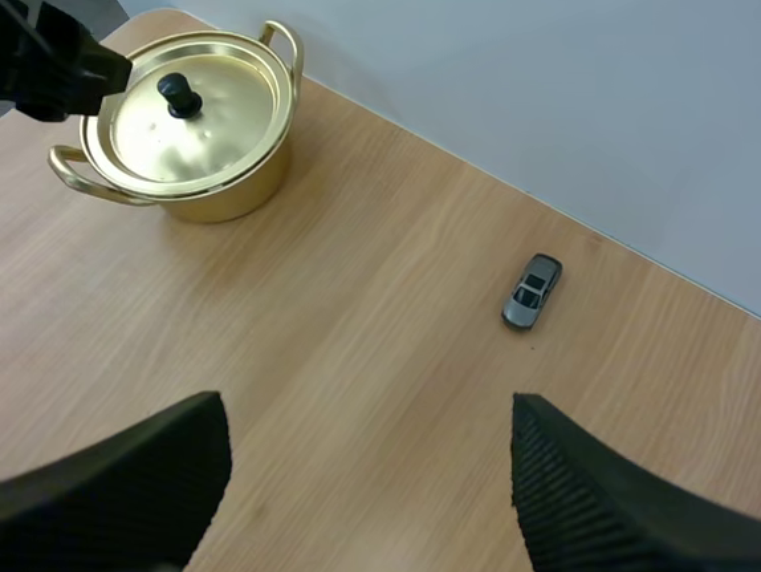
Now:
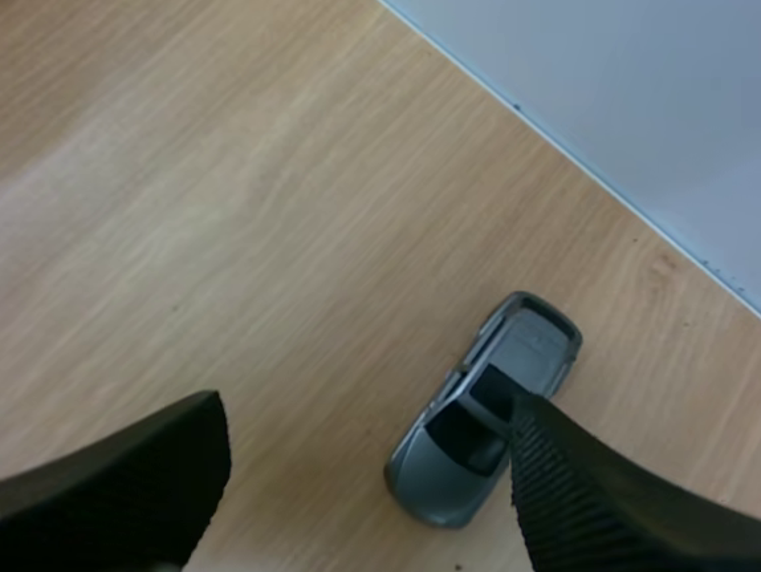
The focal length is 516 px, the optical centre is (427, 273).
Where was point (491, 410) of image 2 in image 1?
[533, 287]
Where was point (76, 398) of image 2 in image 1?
[395, 308]
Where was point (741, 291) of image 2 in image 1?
[627, 244]
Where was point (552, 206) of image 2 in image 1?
[547, 225]
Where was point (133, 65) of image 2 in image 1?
[387, 201]
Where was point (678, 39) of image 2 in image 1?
[567, 165]
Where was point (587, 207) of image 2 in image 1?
[561, 223]
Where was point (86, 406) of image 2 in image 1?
[399, 310]
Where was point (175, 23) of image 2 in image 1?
[398, 184]
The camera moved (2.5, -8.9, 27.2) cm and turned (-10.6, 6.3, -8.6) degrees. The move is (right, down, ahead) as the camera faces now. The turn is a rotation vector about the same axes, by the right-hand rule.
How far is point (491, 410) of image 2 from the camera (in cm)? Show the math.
In image 1: (533, 287)
Lens distortion: small
With the camera's turn undone = (533, 287) rotated by (10.6, -6.3, 8.6) degrees = (480, 203)
Shift in y = 203 - 410 = -207 px
Pixels from centre = 203 - 273 = -70 px
Depth = (focal length · move down - pixels from centre · move ahead) / shift = (516 · (-8.9) - (-70) · 27.2) / (-207) = (-4592.4 - (-1904)) / (-207) = -2688.4 / (-207) = 13.0 cm
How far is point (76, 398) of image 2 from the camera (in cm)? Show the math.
In image 1: (395, 308)
Lens distortion: small
With the camera's turn undone = (395, 308) rotated by (10.6, -6.3, 8.6) degrees = (339, 203)
Shift in x = 339 - 76 = 263 px
Pixels from centre = 339 - 427 = -88 px
Depth = (focal length · move right - pixels from centre · move ahead) / shift = (516 · 2.5 - (-88) · 27.2) / 263 = (1290 - (-2393.6)) / 263 = 3683.6 / 263 = 14.0 cm
